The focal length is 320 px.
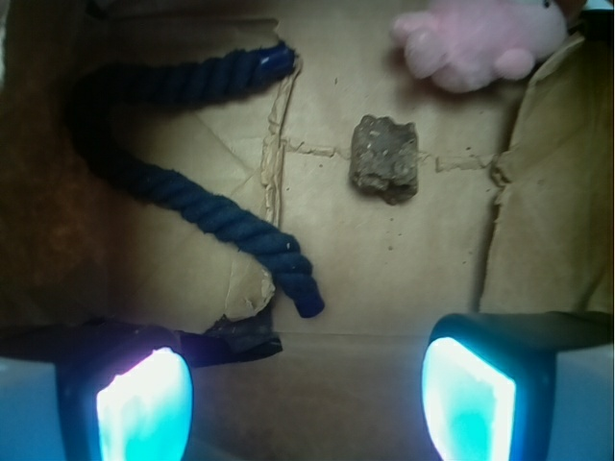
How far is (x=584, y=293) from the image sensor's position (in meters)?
0.146

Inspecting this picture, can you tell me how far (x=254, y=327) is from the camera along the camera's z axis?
0.509 ft

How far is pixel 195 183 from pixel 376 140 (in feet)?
0.270

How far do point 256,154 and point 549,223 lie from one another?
0.148 metres

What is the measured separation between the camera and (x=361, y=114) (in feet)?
0.497

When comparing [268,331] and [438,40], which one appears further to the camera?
[268,331]

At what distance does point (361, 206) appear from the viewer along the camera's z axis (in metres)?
0.156

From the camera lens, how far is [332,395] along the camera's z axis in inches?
5.89

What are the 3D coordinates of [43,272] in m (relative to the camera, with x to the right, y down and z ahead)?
(-0.113, 0.017, 0.137)

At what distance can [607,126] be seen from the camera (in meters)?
0.136

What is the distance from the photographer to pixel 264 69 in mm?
141

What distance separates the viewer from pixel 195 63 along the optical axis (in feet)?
0.463

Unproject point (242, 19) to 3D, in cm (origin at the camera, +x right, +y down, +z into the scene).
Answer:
(-2.4, -10.4, 14.8)

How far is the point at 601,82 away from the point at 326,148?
0.455 ft

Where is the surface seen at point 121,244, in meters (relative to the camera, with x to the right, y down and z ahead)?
(-0.088, 0.005, 0.161)

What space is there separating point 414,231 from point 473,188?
3.5 centimetres

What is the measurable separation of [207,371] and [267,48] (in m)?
0.155

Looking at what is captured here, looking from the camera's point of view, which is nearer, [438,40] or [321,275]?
[438,40]

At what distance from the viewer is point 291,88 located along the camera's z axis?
151mm

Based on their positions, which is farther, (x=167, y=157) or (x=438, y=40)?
(x=167, y=157)
